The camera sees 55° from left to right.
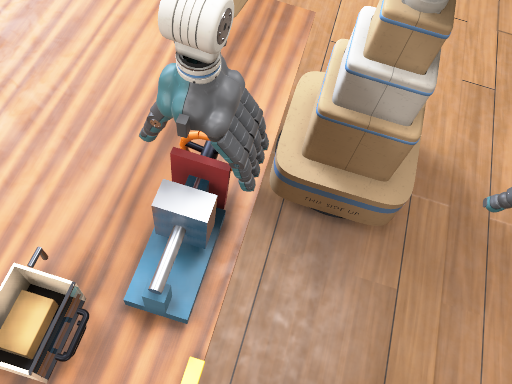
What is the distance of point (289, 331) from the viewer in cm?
164.1

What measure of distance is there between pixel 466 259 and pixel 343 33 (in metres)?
1.181

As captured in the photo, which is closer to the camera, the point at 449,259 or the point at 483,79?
the point at 449,259

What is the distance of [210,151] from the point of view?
85.8 cm

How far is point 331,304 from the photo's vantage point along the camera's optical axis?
170.2 centimetres

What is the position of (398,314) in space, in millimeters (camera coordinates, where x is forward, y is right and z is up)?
(1714, 497, -427)

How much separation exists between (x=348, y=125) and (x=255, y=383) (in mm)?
860

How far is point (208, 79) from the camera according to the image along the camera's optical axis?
646 millimetres

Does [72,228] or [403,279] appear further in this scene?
[403,279]

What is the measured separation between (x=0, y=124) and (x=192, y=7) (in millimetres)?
598

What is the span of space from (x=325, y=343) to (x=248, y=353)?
0.854ft

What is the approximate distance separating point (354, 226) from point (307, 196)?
0.228 m

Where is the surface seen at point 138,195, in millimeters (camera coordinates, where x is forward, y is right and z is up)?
(928, -222, -7)

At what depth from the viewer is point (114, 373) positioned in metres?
0.777

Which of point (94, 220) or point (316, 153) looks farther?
point (316, 153)

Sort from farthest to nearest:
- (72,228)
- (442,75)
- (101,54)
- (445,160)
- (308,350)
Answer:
(442,75) → (445,160) → (308,350) → (101,54) → (72,228)

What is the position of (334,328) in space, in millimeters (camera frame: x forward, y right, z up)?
(1664, 266, -462)

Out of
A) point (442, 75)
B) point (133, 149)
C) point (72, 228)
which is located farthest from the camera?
point (442, 75)

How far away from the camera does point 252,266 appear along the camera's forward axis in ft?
5.686

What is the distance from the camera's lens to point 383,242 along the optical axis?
6.033 ft

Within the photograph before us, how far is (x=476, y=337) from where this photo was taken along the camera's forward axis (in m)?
1.708

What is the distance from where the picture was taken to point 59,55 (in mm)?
1062

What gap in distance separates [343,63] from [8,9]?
36.12 inches
